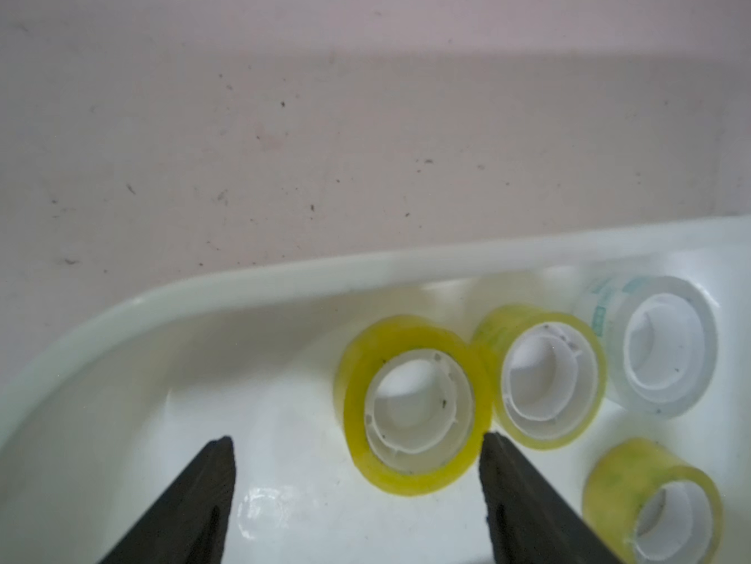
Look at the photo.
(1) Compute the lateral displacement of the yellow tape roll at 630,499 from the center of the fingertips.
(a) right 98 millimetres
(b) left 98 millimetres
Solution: (a) right 98 millimetres
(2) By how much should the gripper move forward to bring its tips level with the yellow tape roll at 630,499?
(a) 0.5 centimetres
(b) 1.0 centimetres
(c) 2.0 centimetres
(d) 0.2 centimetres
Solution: (c) 2.0 centimetres
